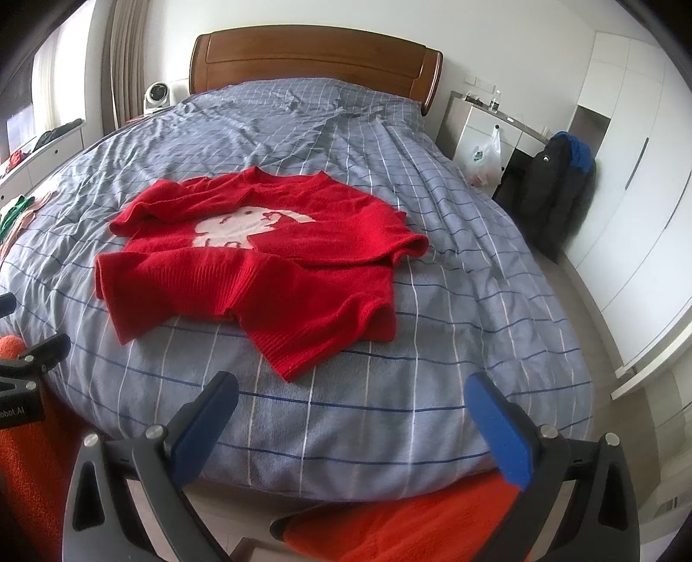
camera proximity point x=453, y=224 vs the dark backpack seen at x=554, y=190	Point x=453, y=224.
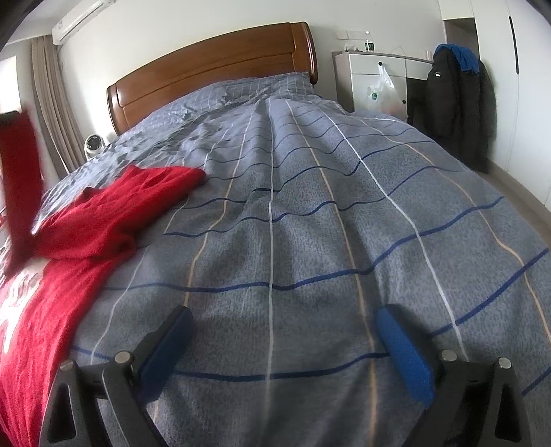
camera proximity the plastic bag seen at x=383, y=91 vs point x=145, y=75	The plastic bag seen at x=383, y=91.
